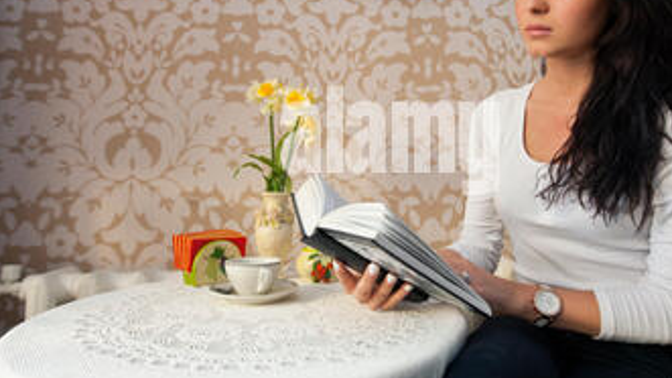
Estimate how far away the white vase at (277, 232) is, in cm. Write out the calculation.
Opposite edges: (288, 193), (284, 263)
Actual size ≈ 16.9 cm
Apparent size = √((288 - 284)² + (263 - 193)²) = 70 px
Focal length ≈ 440 px
Distance = focal length · actual size / apparent size = 440 · 16.9 / 70 = 106.2 cm
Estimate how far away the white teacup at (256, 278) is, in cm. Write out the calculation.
Opposite edges: (224, 269), (281, 269)
Actual size ≈ 9.4 cm
Apparent size = 281 - 224 = 57 px
Distance = focal length · actual size / apparent size = 440 · 9.4 / 57 = 72.6 cm
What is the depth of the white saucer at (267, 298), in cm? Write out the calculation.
Opposite edges: (211, 292), (298, 288)
Actual size ≈ 15.0 cm
Apparent size = √((298 - 211)² + (292 - 288)²) = 87 px
Distance = focal length · actual size / apparent size = 440 · 15.0 / 87 = 75.9 cm
